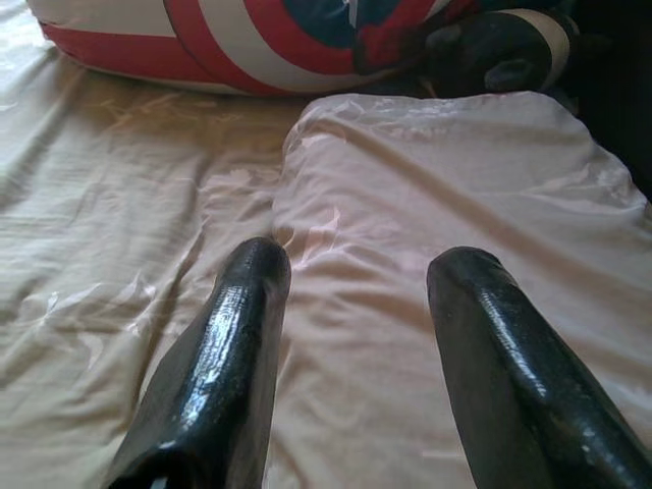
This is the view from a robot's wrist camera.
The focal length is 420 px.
1. At what distance from the camera does the spot at pixel (x=149, y=38) appear? Measure in cm.
58.3
2. Next, the distance between the spot at pixel (x=179, y=39) and the spot at pixel (x=149, y=38). Measure in cm.
4.7
3. Could you tell me how far apart the spot at pixel (x=559, y=166) and the spot at pixel (x=23, y=239) really are? Measure in cm.
59.2
4. Estimate how far from the lens the spot at pixel (x=525, y=277) is. Measure in cm.
34.0
5. How far from the spot at pixel (x=525, y=277) is the spot at pixel (x=296, y=471)? Measure in cm.
23.1
6. what is distance of the spot at pixel (x=296, y=471) to the camera
Measure in cm.
26.0
